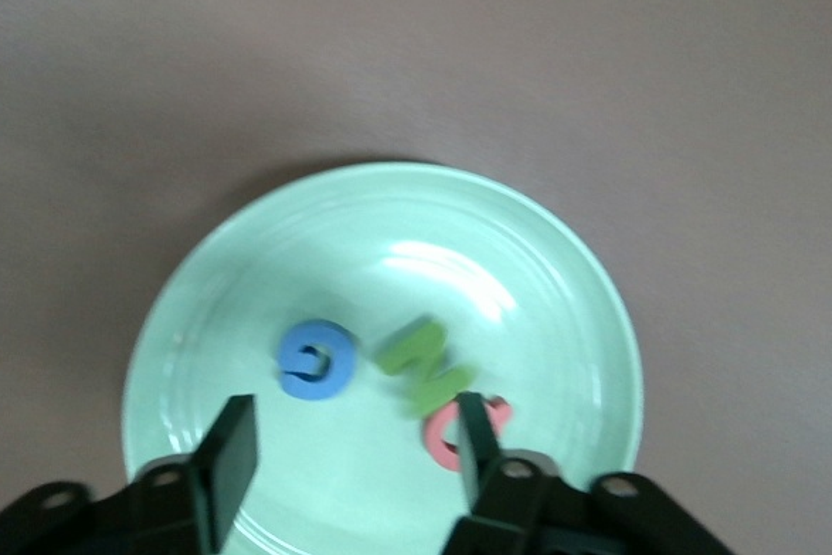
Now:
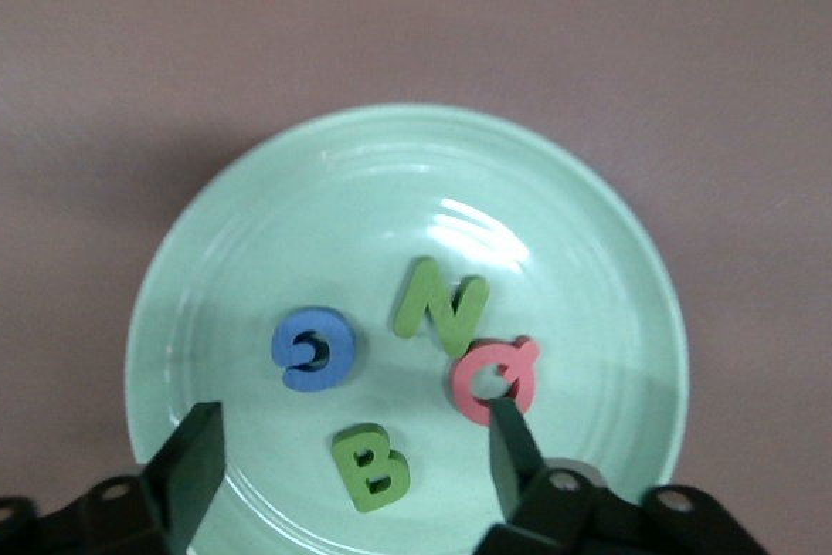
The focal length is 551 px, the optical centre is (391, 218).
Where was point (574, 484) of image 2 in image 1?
on the gripper
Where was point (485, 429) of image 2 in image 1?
[445, 470]
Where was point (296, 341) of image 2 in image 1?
[302, 350]
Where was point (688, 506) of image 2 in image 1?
on the gripper
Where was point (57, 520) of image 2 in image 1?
on the gripper
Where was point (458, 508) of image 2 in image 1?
[399, 534]
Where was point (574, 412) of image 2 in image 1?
hidden
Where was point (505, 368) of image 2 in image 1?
hidden
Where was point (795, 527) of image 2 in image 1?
out of view
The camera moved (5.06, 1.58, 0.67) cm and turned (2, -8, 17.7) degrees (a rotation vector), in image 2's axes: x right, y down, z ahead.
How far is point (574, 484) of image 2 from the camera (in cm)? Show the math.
Match in image 1: it moves with the camera, so can't triangulate
Estimated depth ~ 10.6 cm
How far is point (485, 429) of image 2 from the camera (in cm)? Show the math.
Match in image 1: (445, 470)
Lens distortion: small
Corrected for the turn = (445, 470) rotated by (-2, 8, -17.7) degrees = (607, 460)
Shift in x = 607 - 485 = 122 px
Pixels from centre = 607 - 391 = 216 px
Depth = (focal length * move right - pixels from centre * move ahead) / shift = (551 * 5.06 - 216 * 0.67) / 122 = (2788.06 - 144.72) / 122 = 2643.34 / 122 = 21.7 cm
